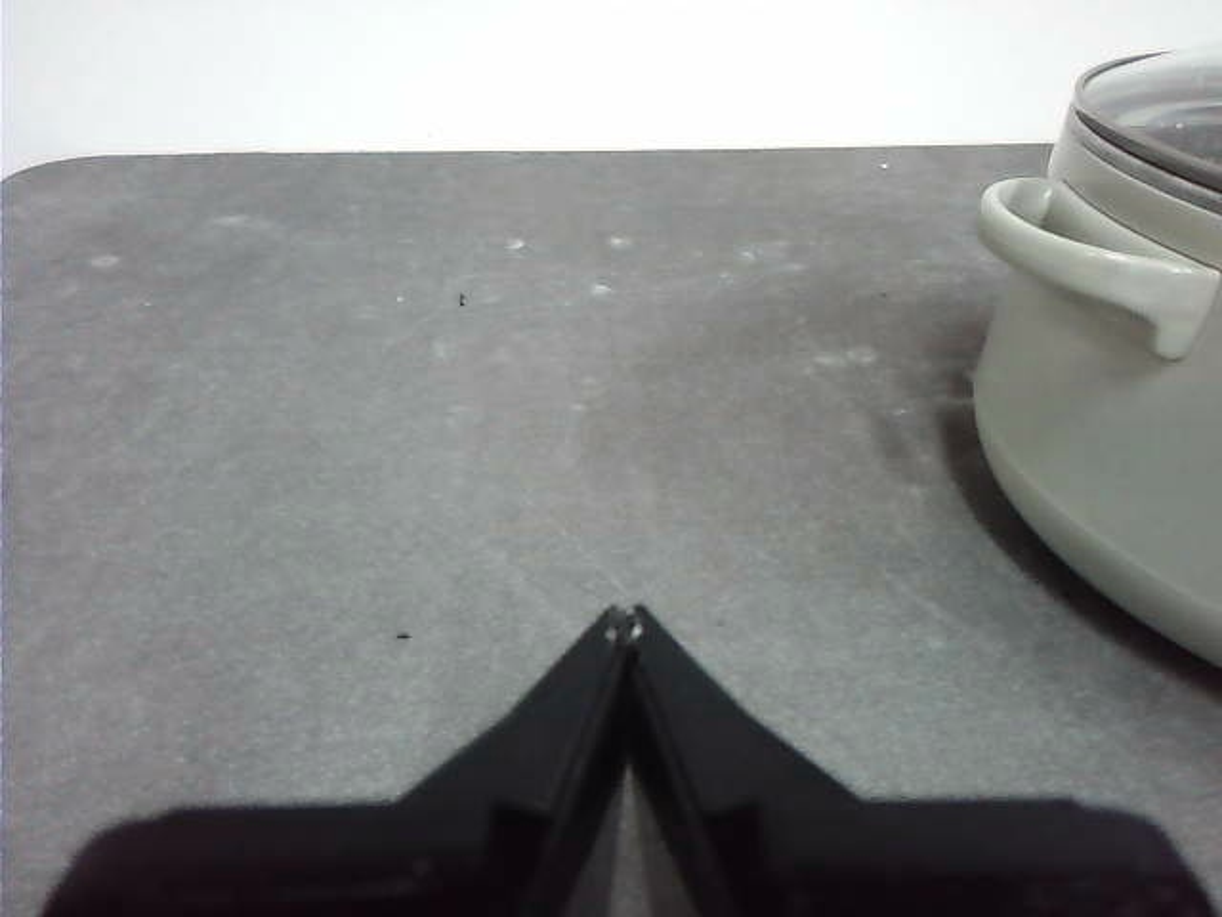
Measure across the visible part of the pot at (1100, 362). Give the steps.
Real size ~ 17.9 cm
Opposite edges: (1097, 69), (1097, 585)
Size in pixels = 585 - 69 = 516 px
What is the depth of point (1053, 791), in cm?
23.2
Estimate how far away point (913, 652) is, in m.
0.271
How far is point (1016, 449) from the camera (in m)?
0.291
